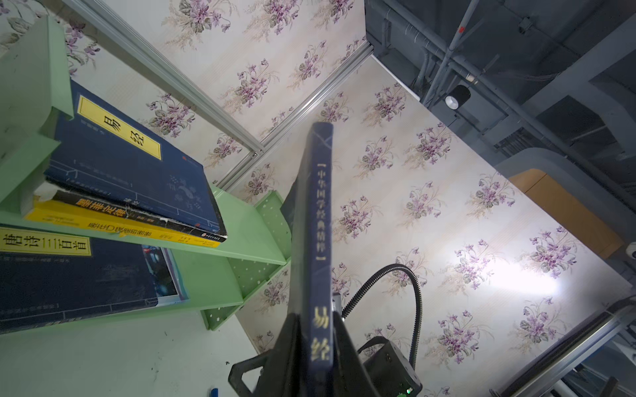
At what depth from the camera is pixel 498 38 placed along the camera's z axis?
2249mm

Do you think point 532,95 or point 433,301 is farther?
point 532,95

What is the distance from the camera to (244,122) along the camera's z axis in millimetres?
741

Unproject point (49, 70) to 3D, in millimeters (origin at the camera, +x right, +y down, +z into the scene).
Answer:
(-208, -92, 176)

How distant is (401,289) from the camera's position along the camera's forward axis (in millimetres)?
729

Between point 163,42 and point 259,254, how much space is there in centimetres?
45.1

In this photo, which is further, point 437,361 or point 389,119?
point 389,119

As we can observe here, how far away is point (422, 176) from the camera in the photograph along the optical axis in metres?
0.77

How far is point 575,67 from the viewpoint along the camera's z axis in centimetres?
156.2

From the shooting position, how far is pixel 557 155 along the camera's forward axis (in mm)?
1815

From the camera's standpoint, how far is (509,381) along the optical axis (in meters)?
0.63

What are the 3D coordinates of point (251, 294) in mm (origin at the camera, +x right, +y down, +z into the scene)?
(-162, 243, 587)

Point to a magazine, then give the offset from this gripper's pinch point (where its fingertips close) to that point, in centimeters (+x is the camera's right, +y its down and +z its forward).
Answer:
(168,272), offset (-28.7, 9.0, 34.8)

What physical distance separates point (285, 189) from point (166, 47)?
0.52 meters

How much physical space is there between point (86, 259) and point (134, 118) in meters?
0.33

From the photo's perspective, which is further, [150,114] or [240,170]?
[240,170]

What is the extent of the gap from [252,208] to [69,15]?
47.2 cm

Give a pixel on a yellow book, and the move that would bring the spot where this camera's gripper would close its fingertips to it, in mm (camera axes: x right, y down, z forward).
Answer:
(120,227), offset (-196, -21, 133)

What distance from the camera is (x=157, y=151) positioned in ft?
1.01

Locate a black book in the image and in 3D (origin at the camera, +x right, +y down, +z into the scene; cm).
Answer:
(103, 207), at (-19.9, 1.0, 21.1)

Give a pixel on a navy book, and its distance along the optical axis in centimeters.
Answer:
(131, 164), 25.2 centimeters
